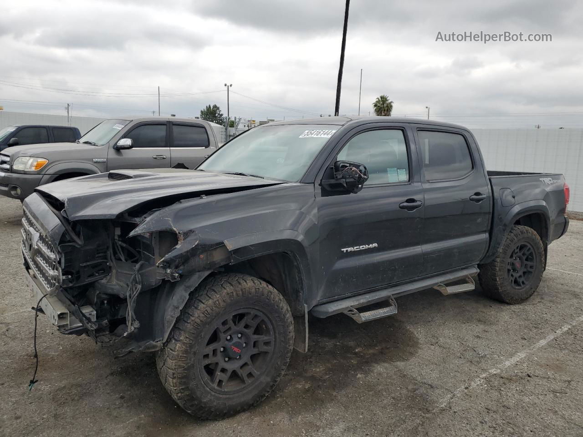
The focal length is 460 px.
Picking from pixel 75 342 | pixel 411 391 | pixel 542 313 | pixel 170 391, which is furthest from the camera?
pixel 542 313

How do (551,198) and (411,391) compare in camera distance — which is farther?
(551,198)

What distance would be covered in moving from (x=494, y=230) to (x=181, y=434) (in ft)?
11.4

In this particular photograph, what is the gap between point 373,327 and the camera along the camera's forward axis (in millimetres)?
4383

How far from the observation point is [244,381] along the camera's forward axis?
290cm

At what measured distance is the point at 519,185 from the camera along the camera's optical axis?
4.87m

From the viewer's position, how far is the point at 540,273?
5148 mm

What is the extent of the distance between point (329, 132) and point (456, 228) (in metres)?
1.55

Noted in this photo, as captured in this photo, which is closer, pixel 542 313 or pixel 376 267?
pixel 376 267

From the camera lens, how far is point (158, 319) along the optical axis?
2.68 metres

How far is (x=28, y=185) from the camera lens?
7.43 metres

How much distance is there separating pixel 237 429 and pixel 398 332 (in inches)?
79.1

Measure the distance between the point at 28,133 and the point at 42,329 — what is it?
1029 cm

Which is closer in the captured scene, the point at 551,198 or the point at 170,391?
the point at 170,391

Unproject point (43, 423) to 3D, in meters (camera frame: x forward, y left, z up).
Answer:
(2.75, 1.48, -1.23)

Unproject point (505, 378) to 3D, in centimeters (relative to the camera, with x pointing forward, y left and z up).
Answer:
(344, -161, -120)

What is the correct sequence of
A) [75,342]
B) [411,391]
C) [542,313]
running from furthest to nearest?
[542,313] → [75,342] → [411,391]

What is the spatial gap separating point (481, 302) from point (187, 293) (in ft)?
12.2

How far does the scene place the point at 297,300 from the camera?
126 inches

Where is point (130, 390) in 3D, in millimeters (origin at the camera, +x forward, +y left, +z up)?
(3158, 1107, -1186)

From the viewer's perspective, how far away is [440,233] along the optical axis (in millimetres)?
4086

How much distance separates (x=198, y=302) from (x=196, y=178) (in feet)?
3.51

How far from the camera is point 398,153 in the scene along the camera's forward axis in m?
3.97
